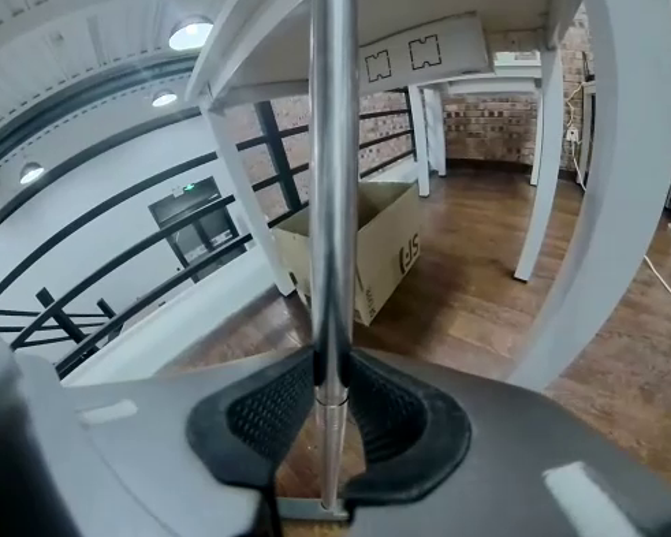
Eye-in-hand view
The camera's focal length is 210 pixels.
Measured from the camera, the farther of the cardboard box at (375, 248) and point (418, 94) is point (418, 94).
Between point (414, 298) and point (410, 81), the one more in the foreground is point (410, 81).
The depth at point (274, 138) is 750 mm.
